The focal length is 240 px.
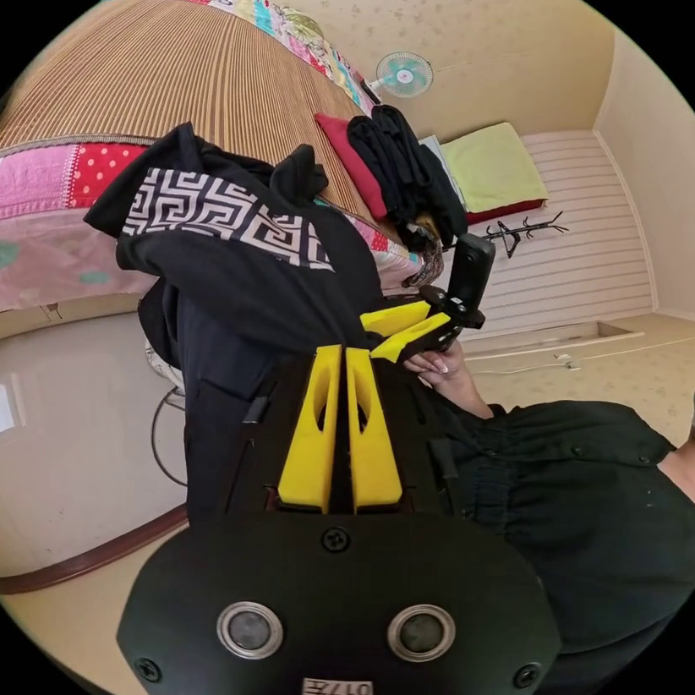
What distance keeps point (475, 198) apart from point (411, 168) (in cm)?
227.0

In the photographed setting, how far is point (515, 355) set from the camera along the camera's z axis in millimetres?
1764

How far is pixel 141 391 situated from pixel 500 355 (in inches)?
96.89

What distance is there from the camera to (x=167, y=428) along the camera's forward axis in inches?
29.97

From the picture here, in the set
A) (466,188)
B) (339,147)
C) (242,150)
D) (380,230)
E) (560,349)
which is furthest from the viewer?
(466,188)

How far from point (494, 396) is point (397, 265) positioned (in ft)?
2.898

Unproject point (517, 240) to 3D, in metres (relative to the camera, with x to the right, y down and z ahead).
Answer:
(1.931, -1.231, 2.175)

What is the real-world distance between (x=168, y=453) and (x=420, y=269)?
4.937 feet

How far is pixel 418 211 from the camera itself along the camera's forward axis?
31.39 inches

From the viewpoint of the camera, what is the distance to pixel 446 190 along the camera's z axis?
84.2 centimetres

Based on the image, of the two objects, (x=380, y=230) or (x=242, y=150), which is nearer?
(x=242, y=150)

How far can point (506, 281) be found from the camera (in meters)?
2.440

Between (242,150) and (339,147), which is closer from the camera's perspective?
(242,150)

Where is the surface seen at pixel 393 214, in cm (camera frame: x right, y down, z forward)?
(16.0, -46.4, 75.4)

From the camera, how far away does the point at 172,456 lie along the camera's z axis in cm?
75.3

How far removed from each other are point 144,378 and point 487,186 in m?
3.287

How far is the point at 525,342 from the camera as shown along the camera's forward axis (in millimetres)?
2333

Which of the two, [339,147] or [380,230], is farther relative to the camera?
[380,230]

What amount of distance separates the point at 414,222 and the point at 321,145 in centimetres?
50.7

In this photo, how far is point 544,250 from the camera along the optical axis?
6.862 feet

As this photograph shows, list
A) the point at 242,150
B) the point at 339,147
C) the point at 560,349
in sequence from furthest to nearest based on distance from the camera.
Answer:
the point at 560,349
the point at 339,147
the point at 242,150

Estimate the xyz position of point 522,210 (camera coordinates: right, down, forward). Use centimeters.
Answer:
(199.7, -157.8, 204.9)

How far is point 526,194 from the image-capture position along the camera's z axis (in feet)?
6.033
